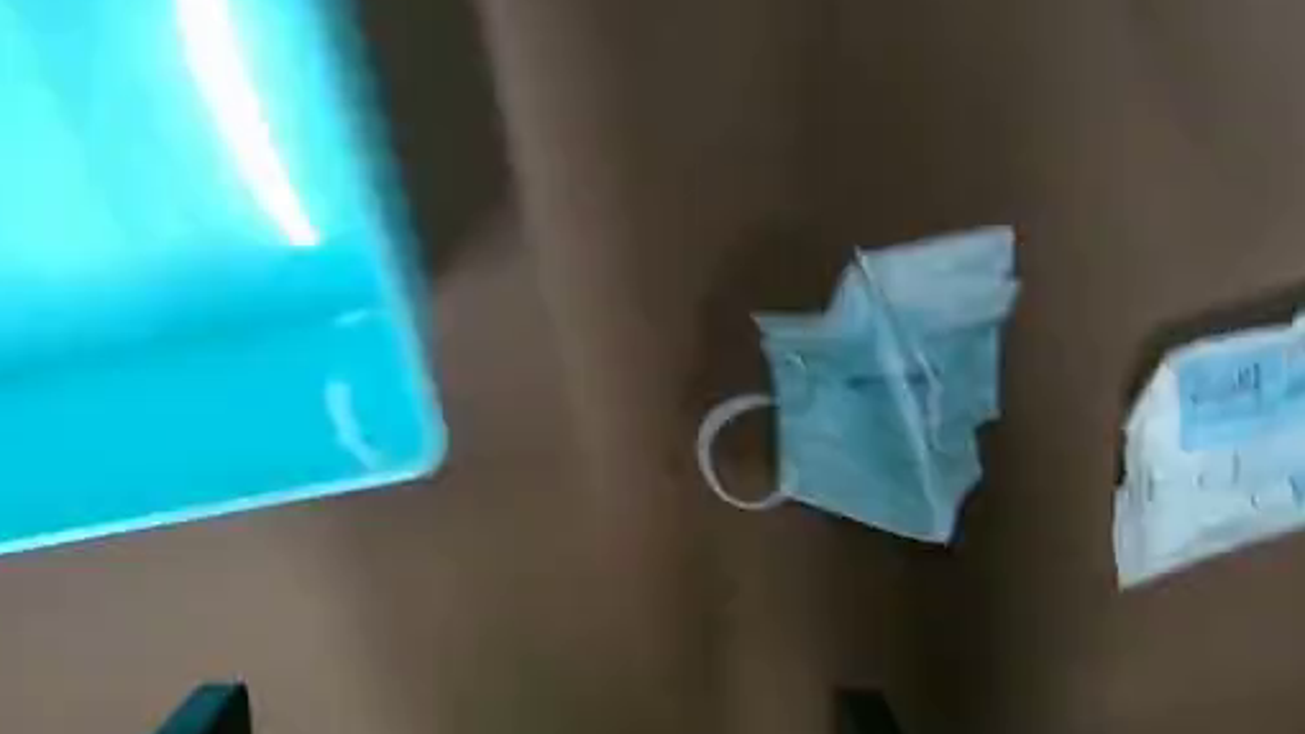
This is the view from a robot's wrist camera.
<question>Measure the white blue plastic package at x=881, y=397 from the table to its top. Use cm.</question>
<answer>5.8 cm</answer>
